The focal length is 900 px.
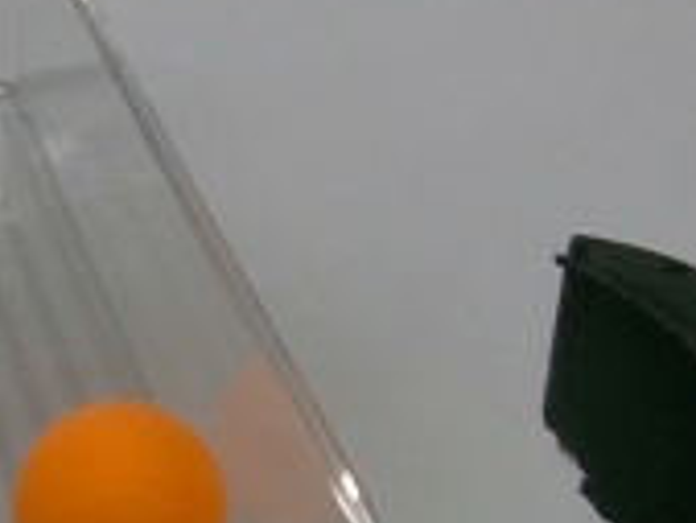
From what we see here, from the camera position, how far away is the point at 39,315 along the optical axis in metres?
0.210

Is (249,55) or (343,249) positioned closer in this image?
(343,249)

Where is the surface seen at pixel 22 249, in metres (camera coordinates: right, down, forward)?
(-0.083, -0.003, 0.218)

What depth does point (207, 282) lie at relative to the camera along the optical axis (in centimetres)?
15.8

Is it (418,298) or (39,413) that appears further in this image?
(418,298)

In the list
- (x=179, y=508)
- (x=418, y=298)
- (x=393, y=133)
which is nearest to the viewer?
(x=179, y=508)

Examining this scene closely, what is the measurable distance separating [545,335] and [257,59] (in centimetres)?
11.7

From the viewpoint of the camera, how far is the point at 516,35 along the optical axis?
31.4 centimetres

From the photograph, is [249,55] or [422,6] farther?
[422,6]

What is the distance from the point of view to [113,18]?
0.274m

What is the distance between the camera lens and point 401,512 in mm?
207

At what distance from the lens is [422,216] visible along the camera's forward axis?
25.8 cm

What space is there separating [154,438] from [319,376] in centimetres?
6.5

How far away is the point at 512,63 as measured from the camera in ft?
1.000

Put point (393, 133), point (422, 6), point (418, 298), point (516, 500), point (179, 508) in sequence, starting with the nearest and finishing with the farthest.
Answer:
point (179, 508) < point (516, 500) < point (418, 298) < point (393, 133) < point (422, 6)

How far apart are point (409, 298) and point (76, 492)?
111 mm

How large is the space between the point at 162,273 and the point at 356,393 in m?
0.056

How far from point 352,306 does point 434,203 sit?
4.5 centimetres

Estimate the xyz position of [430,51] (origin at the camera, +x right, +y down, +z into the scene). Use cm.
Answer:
(2.5, -6.8, 30.0)

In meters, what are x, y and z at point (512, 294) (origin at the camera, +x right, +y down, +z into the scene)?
(0.041, 0.009, 0.250)

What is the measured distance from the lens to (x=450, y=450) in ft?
0.718

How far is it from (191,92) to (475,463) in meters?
0.131

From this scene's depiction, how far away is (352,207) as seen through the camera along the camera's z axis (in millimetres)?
254
